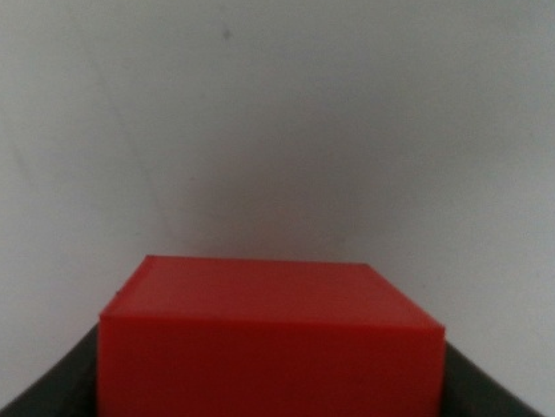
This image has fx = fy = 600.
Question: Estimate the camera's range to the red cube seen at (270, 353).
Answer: The red cube seen at (270, 353) is at a depth of 3.5 inches.

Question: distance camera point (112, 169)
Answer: The distance from the camera to point (112, 169) is 5.7 inches.

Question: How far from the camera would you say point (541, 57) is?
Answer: From the lens, point (541, 57) is about 6.4 inches away.

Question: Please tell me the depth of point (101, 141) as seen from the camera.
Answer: The depth at point (101, 141) is 5.7 inches.

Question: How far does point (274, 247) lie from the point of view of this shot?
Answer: In this image, the depth of point (274, 247) is roughly 6.0 inches.

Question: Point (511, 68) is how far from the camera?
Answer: Measured from the camera, point (511, 68) is 6.4 inches away.

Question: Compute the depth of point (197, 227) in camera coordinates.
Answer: Point (197, 227) sits 5.8 inches from the camera.

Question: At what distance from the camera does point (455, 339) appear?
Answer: From the lens, point (455, 339) is about 6.3 inches away.

